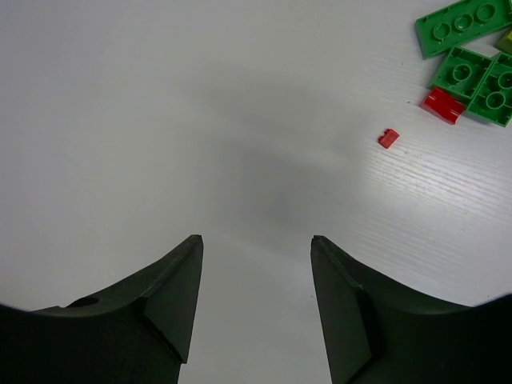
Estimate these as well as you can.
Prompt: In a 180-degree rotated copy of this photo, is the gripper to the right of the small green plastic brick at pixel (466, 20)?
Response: yes

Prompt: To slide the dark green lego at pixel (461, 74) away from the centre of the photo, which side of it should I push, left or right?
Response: left

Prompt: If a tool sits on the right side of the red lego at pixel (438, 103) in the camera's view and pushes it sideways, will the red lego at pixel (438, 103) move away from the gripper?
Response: no

